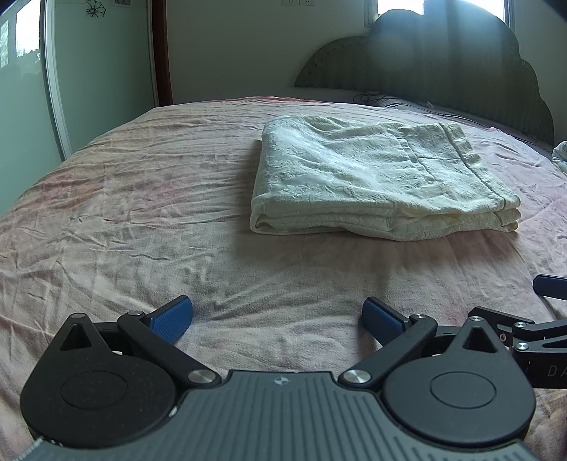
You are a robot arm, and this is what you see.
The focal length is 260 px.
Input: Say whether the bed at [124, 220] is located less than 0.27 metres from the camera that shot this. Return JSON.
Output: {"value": true}
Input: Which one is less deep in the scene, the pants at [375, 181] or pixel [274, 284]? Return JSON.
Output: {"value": "pixel [274, 284]"}
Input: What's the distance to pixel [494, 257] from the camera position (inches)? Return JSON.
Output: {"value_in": 6.5}
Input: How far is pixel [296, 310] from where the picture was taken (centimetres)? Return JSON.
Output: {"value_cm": 13.8}
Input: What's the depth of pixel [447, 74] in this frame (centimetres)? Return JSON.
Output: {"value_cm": 107.0}
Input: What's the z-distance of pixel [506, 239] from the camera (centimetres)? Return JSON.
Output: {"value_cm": 18.6}
